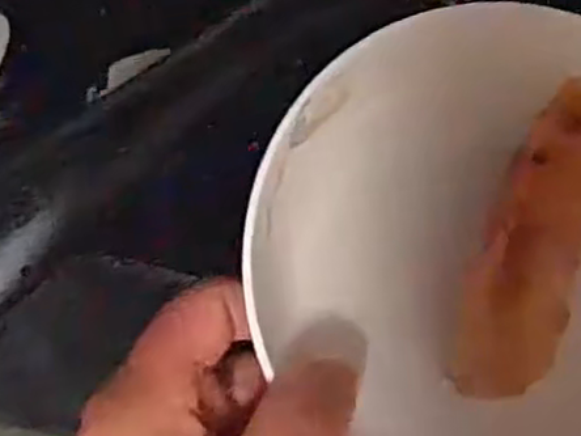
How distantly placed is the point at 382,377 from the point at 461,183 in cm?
6.3

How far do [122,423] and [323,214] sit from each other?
8.3 cm

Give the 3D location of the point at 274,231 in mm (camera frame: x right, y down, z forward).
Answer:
(-5, 3, 269)

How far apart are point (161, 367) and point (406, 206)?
0.294ft

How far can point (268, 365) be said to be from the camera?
258 mm

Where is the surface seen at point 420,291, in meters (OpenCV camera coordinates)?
(0.040, 0.022, 0.289)

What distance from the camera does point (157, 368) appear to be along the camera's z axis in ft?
0.800

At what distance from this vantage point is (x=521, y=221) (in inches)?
10.59

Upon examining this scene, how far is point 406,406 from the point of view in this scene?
0.286 metres

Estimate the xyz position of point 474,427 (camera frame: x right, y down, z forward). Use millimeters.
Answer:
(56, 63, 287)

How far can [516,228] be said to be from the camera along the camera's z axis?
0.269 m

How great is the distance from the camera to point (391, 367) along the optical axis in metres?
0.287

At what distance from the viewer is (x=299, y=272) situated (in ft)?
0.900

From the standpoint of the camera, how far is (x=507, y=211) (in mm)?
271

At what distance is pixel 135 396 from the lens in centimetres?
24.0
